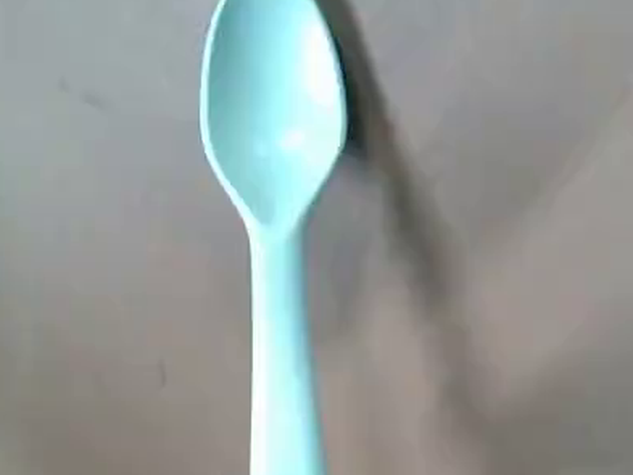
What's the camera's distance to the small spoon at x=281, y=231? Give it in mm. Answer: About 140 millimeters
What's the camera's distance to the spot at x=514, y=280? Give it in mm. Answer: About 143 millimeters
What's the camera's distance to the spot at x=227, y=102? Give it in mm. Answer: About 143 millimeters
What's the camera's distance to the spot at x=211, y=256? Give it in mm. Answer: About 193 millimeters
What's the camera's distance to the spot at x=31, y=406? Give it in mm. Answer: About 308 millimeters
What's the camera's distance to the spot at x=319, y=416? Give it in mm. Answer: About 135 millimeters
